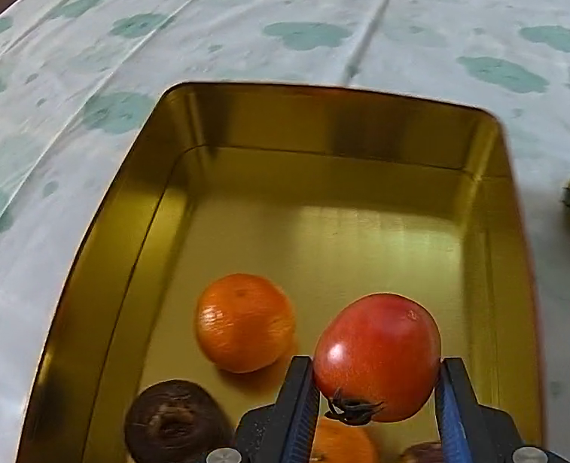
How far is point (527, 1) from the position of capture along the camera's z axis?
39.2cm

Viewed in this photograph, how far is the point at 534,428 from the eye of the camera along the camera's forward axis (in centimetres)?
12.6

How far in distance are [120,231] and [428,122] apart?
0.160 metres

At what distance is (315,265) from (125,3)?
14.25 inches

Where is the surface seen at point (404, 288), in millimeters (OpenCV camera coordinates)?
(56, 27, 211)

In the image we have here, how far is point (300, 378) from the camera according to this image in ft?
0.344

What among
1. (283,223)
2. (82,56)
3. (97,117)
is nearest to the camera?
(283,223)

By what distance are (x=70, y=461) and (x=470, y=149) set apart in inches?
9.58

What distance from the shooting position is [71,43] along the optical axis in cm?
37.5

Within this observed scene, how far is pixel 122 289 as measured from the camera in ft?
0.692

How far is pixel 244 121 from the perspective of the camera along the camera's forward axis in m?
0.245

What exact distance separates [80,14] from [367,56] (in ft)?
1.004

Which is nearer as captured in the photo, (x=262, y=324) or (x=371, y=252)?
(x=262, y=324)

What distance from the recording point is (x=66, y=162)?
10.94 inches

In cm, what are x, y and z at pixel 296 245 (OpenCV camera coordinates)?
(0.6, 0.7, 22.9)

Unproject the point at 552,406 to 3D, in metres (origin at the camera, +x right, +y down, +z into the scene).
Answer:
(0.115, 0.078, 0.168)

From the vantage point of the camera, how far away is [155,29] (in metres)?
0.371

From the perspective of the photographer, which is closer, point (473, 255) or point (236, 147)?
point (473, 255)

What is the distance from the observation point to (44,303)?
0.718 feet

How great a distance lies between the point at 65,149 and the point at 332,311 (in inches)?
8.25

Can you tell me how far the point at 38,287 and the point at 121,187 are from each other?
0.081m

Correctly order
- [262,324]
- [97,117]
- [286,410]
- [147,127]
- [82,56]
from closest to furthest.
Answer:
[286,410] → [262,324] → [147,127] → [97,117] → [82,56]

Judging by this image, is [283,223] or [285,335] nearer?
[285,335]
